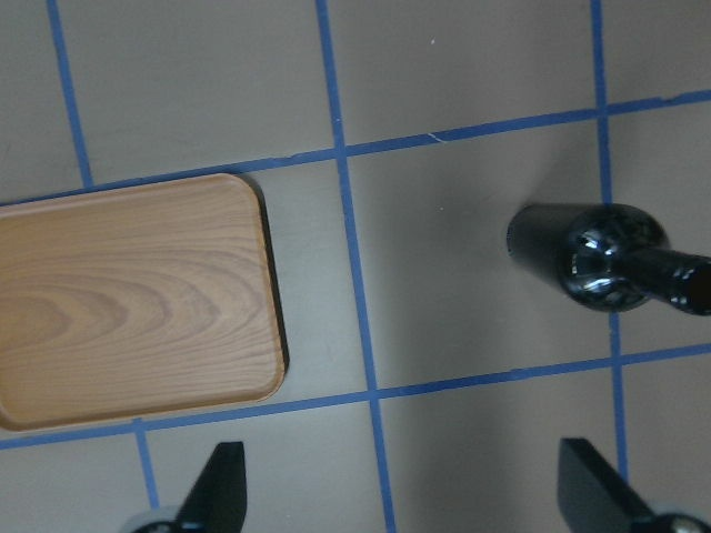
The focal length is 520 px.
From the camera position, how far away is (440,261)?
500mm

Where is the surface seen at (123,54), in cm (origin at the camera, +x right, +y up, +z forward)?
(-21.7, 19.8, 47.6)

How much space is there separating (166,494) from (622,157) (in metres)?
0.570

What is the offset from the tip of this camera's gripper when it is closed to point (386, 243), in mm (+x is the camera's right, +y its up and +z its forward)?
(14, 81, 338)

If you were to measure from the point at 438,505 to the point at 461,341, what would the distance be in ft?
0.589

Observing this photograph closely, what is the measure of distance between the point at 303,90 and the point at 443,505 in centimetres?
44.1

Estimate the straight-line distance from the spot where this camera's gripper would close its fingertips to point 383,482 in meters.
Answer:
0.412

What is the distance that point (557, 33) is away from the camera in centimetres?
46.5

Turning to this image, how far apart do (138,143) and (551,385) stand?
18.39 inches

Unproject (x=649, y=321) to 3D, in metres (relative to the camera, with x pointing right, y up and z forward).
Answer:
(0.285, -0.052, 0.505)

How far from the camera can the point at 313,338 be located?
51.4cm

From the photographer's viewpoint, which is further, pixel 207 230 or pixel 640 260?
pixel 207 230

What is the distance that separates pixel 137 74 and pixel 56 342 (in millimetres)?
277

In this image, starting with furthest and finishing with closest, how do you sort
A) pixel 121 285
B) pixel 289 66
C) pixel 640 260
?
pixel 121 285, pixel 289 66, pixel 640 260

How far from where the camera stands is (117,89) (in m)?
0.481

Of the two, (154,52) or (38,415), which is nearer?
(154,52)

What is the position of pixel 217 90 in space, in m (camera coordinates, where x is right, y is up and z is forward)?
(-0.131, 0.166, 0.479)

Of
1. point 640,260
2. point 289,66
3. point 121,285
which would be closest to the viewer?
point 640,260

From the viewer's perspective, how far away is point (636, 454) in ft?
1.726

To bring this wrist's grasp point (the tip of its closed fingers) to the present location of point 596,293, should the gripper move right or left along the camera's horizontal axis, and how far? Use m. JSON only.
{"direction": "right", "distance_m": 0.141}

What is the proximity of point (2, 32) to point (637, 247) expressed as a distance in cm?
56.3

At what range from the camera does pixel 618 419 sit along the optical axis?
521 millimetres

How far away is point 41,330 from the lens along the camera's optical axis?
517mm

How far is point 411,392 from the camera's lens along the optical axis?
0.521 m

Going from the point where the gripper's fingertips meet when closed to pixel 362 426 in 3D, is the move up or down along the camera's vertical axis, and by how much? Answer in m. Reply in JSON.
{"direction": "down", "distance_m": 0.105}

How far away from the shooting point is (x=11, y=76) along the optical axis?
18.91 inches

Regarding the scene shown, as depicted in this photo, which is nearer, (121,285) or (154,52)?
(154,52)
